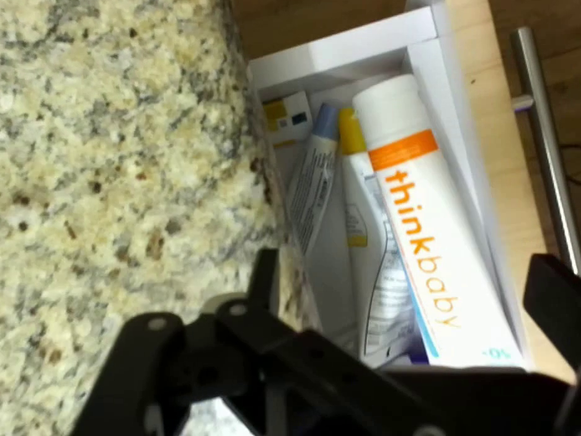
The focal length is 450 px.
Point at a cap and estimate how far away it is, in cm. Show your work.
Pixel: (354, 145)
Opposite edges: (345, 109), (354, 153)
Size in the image = sqrt((354 - 345)**2 + (153 - 109)**2) = 45 px
Physical size ~ 2.7 cm
Distance from the camera = focal length * physical size / size in the image = 450 * 2.7 / 45 = 27.0 cm
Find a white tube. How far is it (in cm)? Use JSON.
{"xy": [488, 348], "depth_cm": 23.7}
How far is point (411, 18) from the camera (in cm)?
23.6
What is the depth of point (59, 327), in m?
0.194
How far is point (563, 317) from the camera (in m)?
0.137
